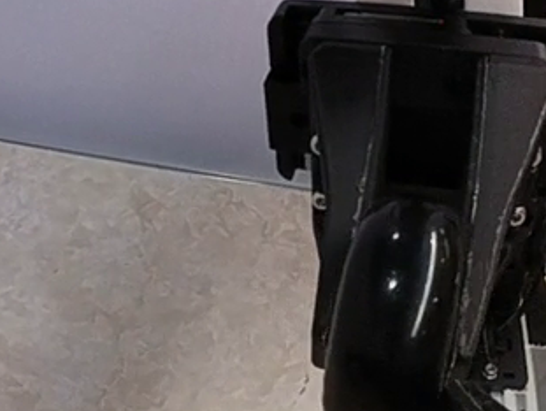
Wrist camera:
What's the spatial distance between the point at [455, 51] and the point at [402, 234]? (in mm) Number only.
72
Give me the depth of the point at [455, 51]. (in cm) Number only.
15.2
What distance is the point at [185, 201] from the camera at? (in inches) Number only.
25.2
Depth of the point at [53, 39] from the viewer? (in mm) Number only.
694
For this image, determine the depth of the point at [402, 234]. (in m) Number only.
0.101
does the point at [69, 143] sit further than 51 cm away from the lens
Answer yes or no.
Yes.
